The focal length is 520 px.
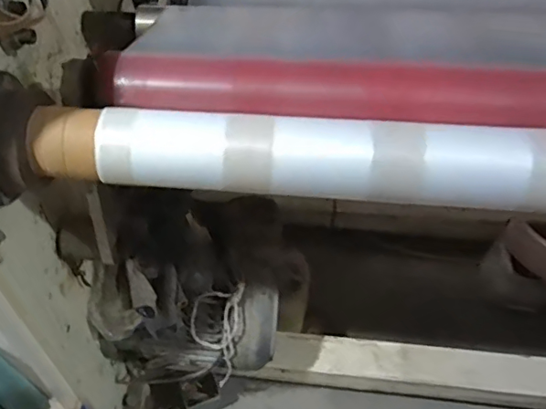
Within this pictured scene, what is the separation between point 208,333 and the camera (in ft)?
3.56

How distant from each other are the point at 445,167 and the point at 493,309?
122.2 centimetres

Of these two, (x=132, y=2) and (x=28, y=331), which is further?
(x=132, y=2)

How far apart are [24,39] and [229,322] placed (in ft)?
2.21

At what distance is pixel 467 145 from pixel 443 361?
3.194 ft

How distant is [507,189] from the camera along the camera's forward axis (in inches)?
21.77

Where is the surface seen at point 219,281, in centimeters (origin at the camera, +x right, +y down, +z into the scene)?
(-11.4, 16.0, 107.4)

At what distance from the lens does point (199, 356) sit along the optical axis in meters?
1.10

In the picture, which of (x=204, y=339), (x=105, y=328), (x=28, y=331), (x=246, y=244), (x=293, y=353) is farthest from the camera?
(x=246, y=244)

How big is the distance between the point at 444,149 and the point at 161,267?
649mm

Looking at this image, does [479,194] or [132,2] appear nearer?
[479,194]

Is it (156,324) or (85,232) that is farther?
(156,324)

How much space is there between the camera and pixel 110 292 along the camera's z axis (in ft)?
3.21

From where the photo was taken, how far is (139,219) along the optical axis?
39.96 inches

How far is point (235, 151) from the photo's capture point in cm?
53.6

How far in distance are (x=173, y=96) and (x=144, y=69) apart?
46 mm

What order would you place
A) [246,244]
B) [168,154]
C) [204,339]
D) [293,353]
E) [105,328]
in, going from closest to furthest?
[168,154], [105,328], [204,339], [293,353], [246,244]

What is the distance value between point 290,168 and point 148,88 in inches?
7.66

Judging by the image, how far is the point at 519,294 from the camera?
63.37 inches

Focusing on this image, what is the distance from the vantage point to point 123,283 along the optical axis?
0.98 meters

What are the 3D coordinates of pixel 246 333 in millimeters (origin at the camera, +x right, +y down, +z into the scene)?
(-58, 265, 1072)

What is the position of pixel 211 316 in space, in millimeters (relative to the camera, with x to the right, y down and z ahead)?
(-130, 233, 1081)

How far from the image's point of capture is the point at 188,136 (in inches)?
21.45
